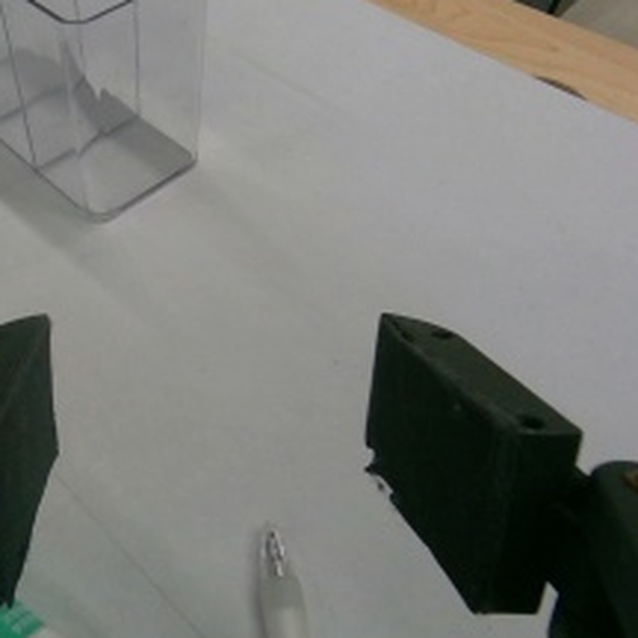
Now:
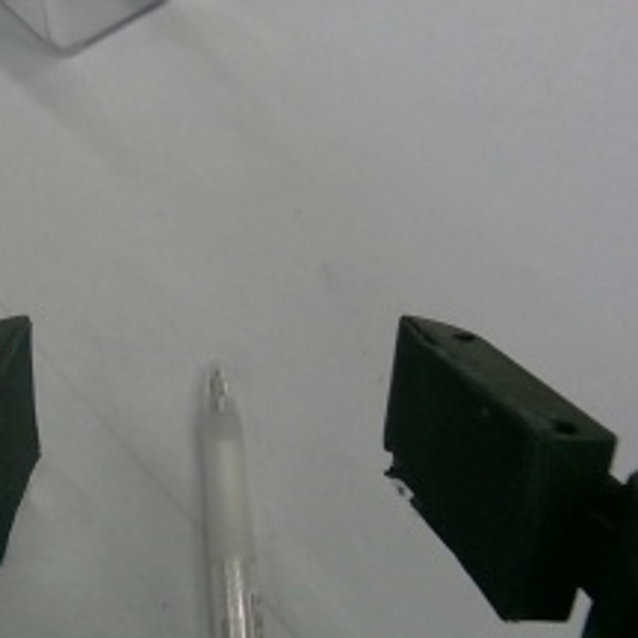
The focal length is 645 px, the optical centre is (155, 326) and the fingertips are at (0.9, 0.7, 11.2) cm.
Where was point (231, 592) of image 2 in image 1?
out of view
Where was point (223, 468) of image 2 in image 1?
[286, 633]
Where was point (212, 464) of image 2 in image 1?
[274, 632]
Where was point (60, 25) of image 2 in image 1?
[96, 193]
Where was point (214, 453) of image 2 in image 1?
[275, 621]
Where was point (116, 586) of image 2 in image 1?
out of view
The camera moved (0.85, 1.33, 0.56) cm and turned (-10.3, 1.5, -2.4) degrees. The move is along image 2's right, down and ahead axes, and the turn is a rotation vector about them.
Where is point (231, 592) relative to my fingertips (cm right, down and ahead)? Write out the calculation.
In image 1: out of view, so can't triangulate
Estimated depth: about 15.9 cm
Right of the camera = (x - centre x) * depth / focal length = (231 - 155) * 15.9 / 645 = 1.9 cm
Down from the camera = (y - centre y) * depth / focal length = (592 - 326) * 15.9 / 645 = 6.6 cm
Offset = (right, down, depth) - fingertips = (1.9, 6.6, 15.9) - (0.9, 0.7, 11.2) = (1.0, 5.9, 4.7) cm
Would closing now pinch that exact spot? no
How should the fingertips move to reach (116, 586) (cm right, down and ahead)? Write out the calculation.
In image 1: out of view, so can't triangulate
Estimated depth: about 16.7 cm
Right of the camera = (x - centre x) * depth / focal length = (116 - 155) * 16.7 / 645 = -1.0 cm
Down from the camera = (y - centre y) * depth / focal length = (586 - 326) * 16.7 / 645 = 6.7 cm
Offset = (right, down, depth) - fingertips = (-1.0, 6.7, 16.7) - (0.9, 0.7, 11.2) = (-1.9, 6.0, 5.5) cm
Would closing now pinch that exact spot? no
